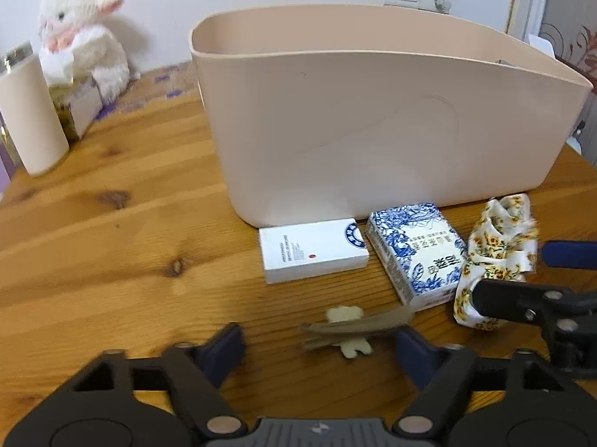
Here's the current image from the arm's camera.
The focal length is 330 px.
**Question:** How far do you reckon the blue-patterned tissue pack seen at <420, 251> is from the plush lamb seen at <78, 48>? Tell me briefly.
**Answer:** Around 49.0 cm.

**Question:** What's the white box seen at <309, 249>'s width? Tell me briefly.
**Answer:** Around 3.2 cm, I'd say.

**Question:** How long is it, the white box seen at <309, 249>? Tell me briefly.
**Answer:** Looks like 5.8 cm.

